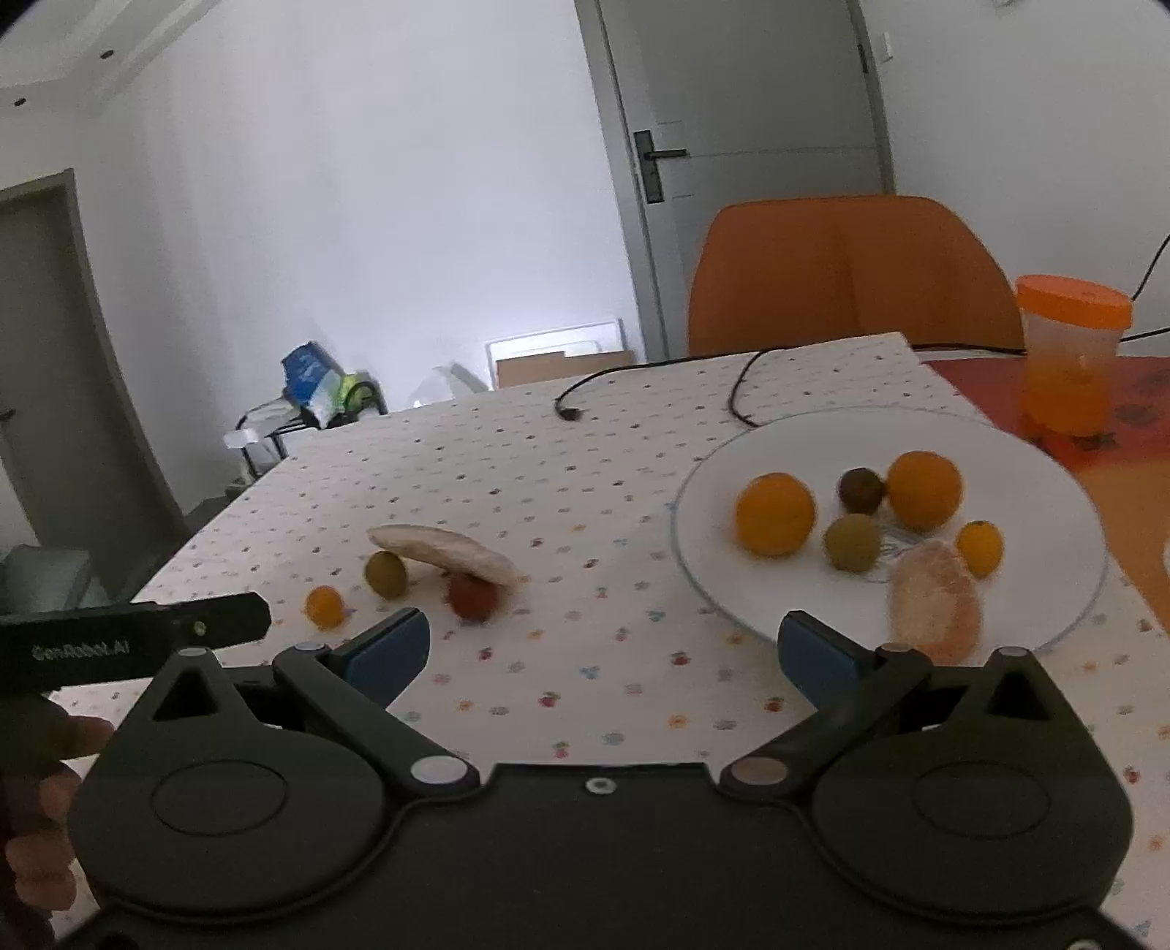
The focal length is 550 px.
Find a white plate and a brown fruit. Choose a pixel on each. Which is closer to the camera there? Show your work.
White plate: pixel (1046, 585), depth ≈ 17.0 cm
Brown fruit: pixel (473, 598), depth ≈ 26.1 cm
Compare the depths: 17.0 < 26.1
Closer: white plate
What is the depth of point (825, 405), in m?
0.40
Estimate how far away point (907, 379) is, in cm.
42.2
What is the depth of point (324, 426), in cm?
176.8
